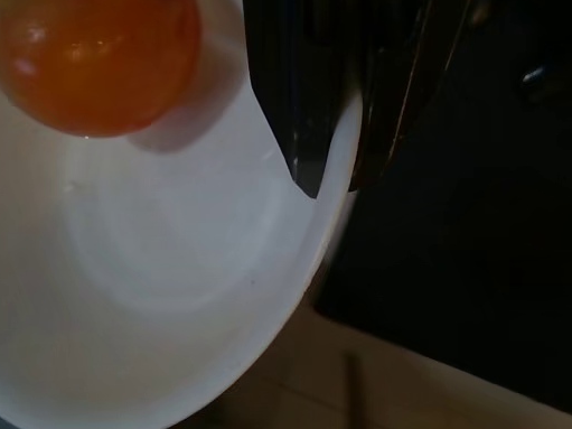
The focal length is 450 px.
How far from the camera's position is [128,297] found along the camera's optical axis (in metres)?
0.145

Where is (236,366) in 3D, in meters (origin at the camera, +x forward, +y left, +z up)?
(0.087, 0.010, -0.030)

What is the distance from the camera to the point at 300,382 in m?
0.785

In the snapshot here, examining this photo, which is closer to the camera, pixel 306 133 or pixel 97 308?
pixel 306 133

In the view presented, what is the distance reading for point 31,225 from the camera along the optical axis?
15.9 cm

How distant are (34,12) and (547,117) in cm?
59.0

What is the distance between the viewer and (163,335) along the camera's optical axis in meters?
0.127

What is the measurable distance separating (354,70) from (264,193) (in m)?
0.060

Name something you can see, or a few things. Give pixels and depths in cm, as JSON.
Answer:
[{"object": "orange fruit", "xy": [91, 48], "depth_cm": 11.8}]

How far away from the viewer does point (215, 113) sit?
0.455ft

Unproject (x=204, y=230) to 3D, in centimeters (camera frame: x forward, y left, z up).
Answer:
(13.8, 2.5, -0.5)

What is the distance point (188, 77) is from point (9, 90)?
0.047 meters

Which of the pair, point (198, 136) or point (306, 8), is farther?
point (198, 136)

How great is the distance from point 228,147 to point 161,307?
53mm

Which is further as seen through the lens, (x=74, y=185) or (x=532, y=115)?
(x=532, y=115)

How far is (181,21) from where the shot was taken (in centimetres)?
12.9

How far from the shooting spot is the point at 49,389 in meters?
0.119

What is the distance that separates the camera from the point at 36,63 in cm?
11.3
